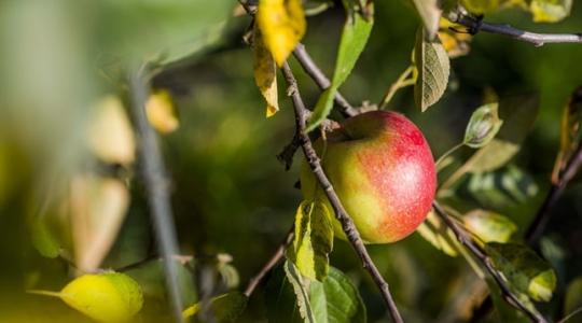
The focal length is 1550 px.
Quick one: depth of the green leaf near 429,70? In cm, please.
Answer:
79.1 cm.
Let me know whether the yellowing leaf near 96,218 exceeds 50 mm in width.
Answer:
No.
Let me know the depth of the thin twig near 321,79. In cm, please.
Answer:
91.1 cm.
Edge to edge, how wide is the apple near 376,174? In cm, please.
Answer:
6.9 cm.
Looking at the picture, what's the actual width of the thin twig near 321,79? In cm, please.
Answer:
0.7 cm.
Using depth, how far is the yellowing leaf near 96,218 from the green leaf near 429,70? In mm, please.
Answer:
195 mm.
